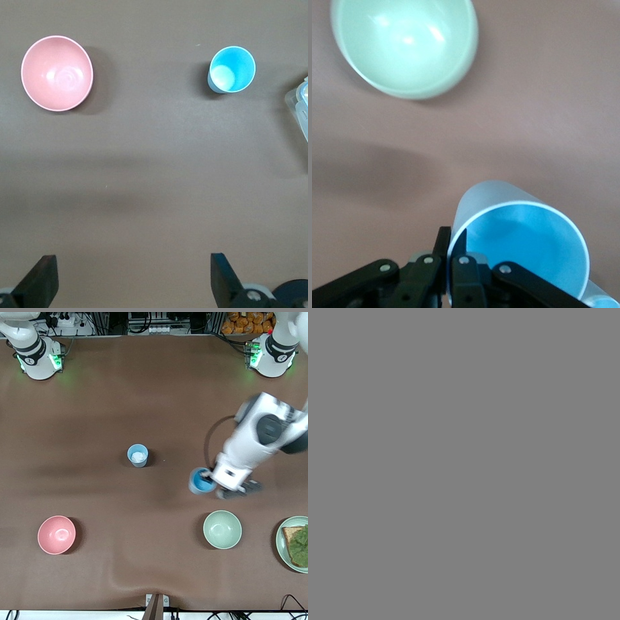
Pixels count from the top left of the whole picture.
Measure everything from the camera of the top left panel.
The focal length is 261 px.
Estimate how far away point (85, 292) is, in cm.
58.0
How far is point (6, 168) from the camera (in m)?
0.550
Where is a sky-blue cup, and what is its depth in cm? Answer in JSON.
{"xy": [231, 69], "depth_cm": 50.7}
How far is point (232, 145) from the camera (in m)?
0.531
